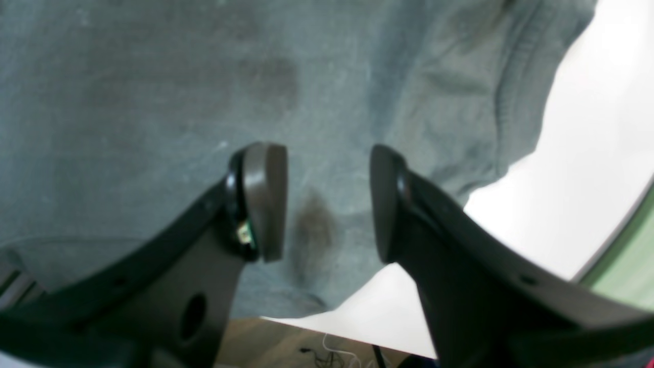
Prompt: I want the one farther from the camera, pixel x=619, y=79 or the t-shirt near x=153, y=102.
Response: pixel x=619, y=79

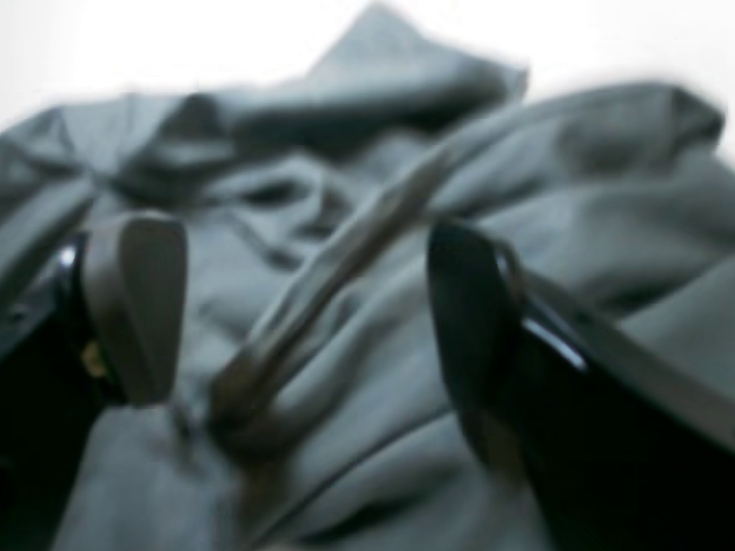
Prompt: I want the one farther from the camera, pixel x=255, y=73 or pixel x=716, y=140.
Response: pixel x=255, y=73

